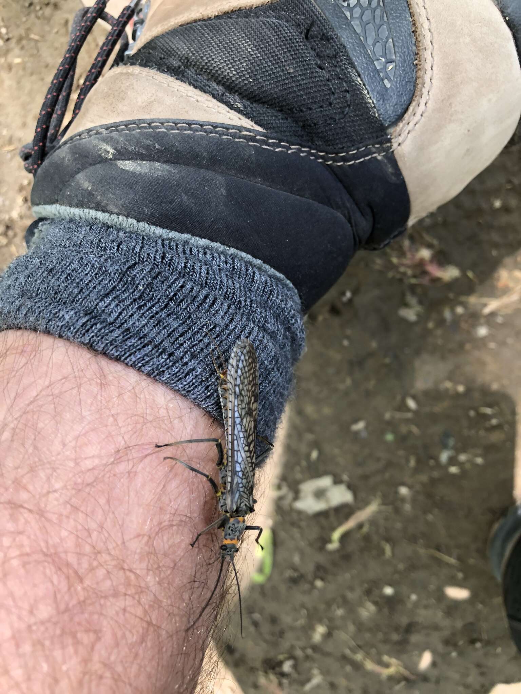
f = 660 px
> What depth does the camera see the stonefly at (centimeters)?
16.2
> If you measured from the camera, would point <437, 107> or point <140, 573> be closer?
point <140, 573>
> How far into the scene is point <111, 153>, counting from the camera (centimeters)?
17.4
> What's the distance to point <225, 388> from the camera position (centimeters)?
15.8
